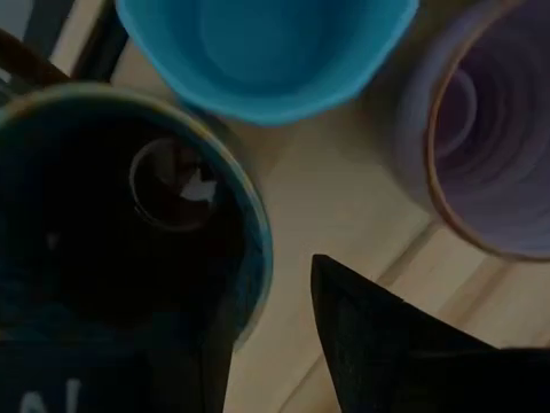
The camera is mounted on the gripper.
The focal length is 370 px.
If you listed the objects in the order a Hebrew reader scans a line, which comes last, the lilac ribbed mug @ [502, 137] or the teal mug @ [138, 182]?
the teal mug

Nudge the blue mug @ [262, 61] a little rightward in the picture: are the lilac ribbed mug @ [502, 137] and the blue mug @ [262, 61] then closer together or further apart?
closer together

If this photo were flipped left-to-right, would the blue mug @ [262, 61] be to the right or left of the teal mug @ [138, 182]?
left

